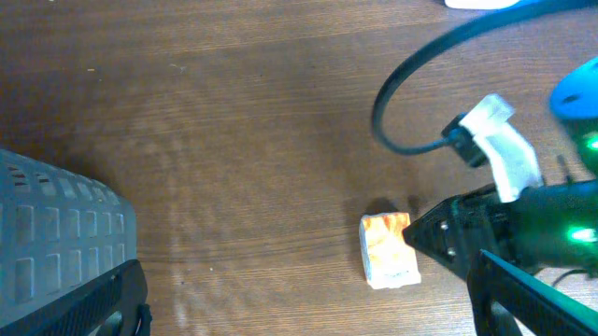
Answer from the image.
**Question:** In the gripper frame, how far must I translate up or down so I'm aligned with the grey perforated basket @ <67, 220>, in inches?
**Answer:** down 2.8 inches

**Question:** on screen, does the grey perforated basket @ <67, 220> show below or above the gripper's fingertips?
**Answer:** above

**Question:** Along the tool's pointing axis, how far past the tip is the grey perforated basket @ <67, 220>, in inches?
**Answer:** 5.0 inches

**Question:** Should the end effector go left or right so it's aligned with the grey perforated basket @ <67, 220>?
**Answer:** left

